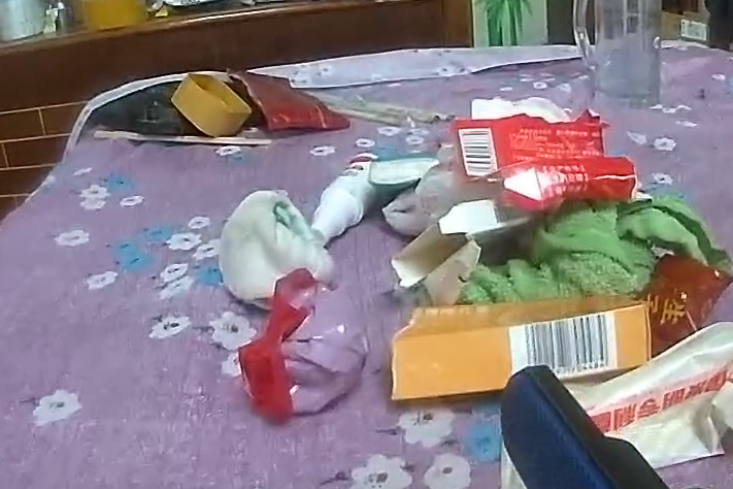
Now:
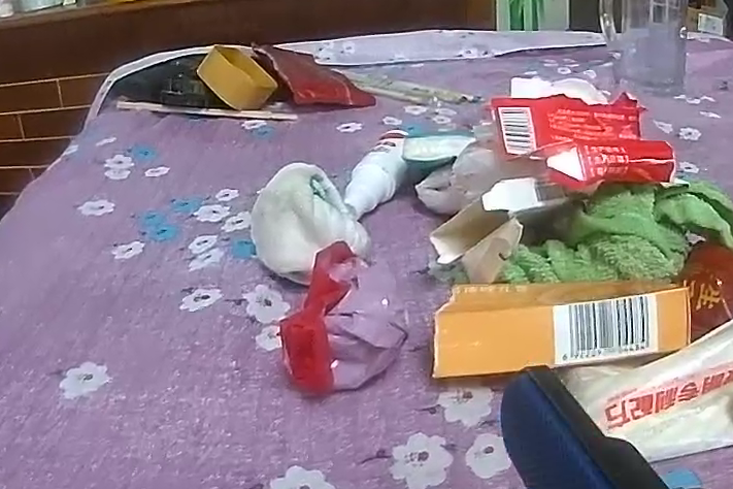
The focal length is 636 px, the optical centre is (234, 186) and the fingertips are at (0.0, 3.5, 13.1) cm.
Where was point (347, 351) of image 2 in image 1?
[305, 376]
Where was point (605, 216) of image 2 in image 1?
[566, 234]
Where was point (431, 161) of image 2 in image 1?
[397, 184]
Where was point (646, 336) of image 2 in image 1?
[605, 354]
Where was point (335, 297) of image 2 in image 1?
[294, 324]
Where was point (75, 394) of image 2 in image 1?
[47, 421]
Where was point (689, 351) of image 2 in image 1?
[649, 366]
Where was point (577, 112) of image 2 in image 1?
[540, 131]
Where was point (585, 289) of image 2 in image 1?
[544, 308]
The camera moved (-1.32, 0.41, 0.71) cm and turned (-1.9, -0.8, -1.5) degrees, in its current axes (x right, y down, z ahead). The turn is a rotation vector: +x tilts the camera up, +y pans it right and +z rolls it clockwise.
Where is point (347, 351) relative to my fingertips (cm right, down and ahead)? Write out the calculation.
In image 1: (305, 376)
Lens distortion: small
Without the rotation = (305, 376) rotated by (1.9, 0.8, 1.5) degrees = (309, 355)
Parallax in x = 309 − 347 = -38 px
Pixels from centre = 309 − 234 = 75 px
Depth = (focal length × move right − pixels from centre × move ahead) / parallax = (636 × (-1.32) − 75 × 0.71) / (-38) = (-839.52 − 53.25) / (-38) = -892.77 / (-38) = 23.5 cm
Right of the camera ≈ 4.3 cm
Down from the camera ≈ 6.3 cm
Offset = (right, down, depth) − fingertips = (4.3, 6.3, 23.5) − (0.0, 3.5, 13.1) = (4.3, 2.8, 10.4) cm
Between the fingers? no
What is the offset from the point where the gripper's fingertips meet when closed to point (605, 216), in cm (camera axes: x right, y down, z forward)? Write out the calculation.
In image 1: (566, 234)
Lens distortion: too large to triangulate
Depth ≈ 25.2 cm
Right of the camera ≈ 16.8 cm
Down from the camera ≈ 1.3 cm
Offset = (right, down, depth) − fingertips = (16.8, 1.3, 25.2) − (0.0, 3.5, 13.1) = (16.8, -2.2, 12.1) cm
Between the fingers? no
